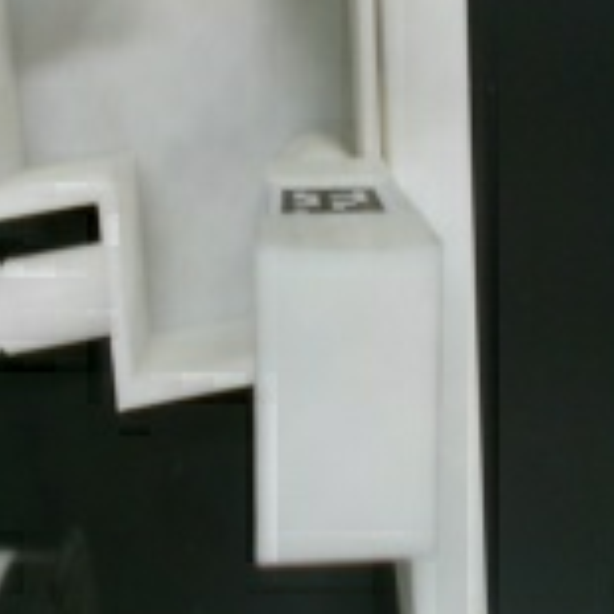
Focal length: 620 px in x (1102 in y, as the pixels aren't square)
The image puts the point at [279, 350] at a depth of 10.1 centimeters.
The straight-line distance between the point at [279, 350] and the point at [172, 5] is 9.8 centimeters.
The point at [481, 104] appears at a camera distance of 18.5 centimeters.
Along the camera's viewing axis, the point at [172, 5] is 17.7 centimeters out.
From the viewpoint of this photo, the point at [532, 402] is 19.9 centimeters away.
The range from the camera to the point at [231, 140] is 18.3 centimeters.
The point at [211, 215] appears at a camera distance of 18.5 centimeters.
